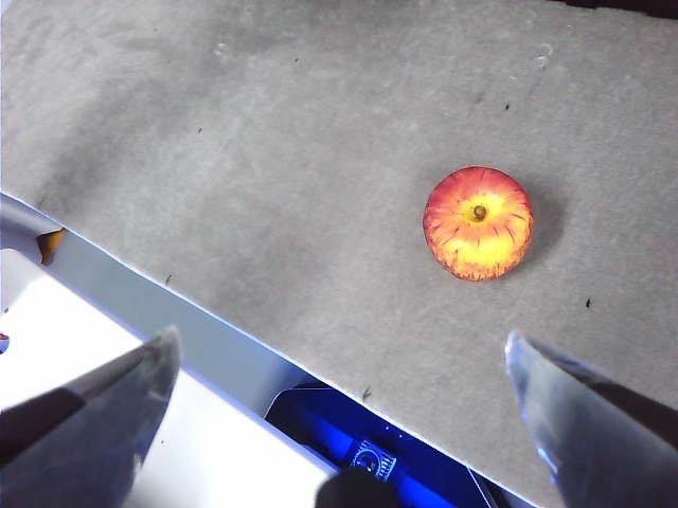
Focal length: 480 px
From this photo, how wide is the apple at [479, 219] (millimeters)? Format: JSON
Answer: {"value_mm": 67}
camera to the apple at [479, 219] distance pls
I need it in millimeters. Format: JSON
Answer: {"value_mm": 299}
